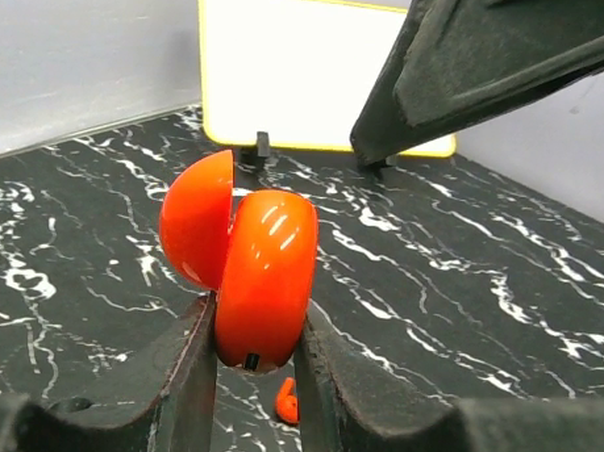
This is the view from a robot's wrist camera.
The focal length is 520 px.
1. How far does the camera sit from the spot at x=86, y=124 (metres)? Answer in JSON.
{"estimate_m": 0.573}
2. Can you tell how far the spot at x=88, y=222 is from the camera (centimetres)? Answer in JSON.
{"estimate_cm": 42.9}
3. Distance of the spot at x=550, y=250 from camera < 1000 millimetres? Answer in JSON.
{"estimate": true}
